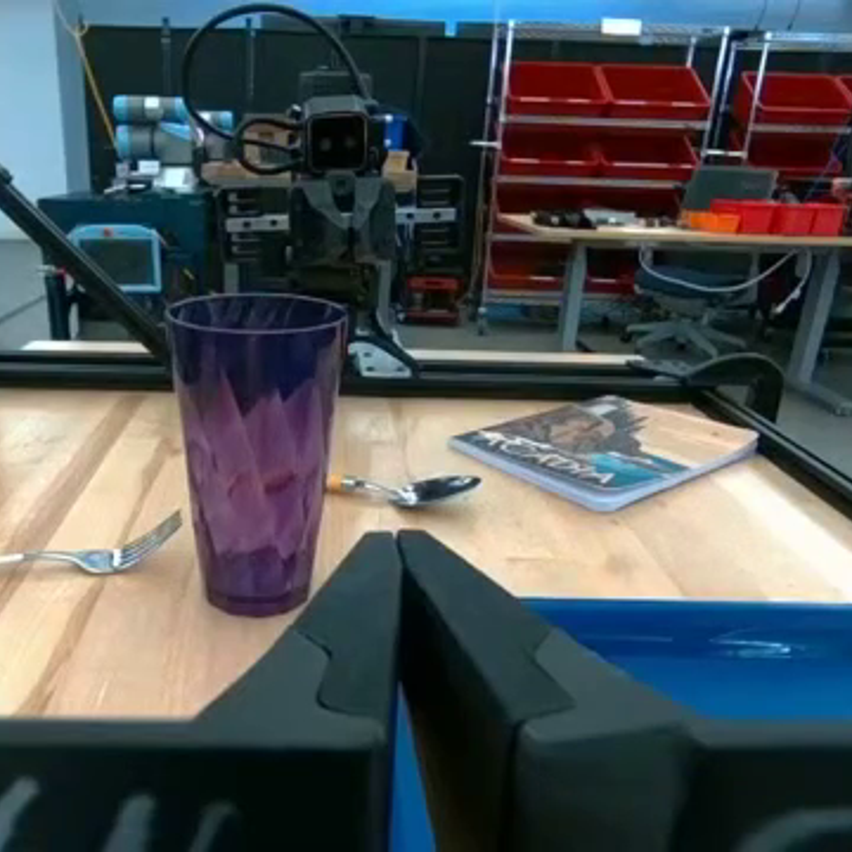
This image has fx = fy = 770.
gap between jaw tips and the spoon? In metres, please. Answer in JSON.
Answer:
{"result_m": 0.421}
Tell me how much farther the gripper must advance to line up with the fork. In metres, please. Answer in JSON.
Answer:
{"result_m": 0.297}
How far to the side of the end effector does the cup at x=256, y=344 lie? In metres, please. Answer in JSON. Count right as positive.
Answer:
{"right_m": -0.037}
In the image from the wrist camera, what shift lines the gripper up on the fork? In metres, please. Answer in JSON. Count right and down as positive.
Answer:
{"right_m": -0.129, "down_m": 0.173}
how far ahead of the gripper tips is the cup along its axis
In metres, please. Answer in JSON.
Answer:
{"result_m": 0.236}
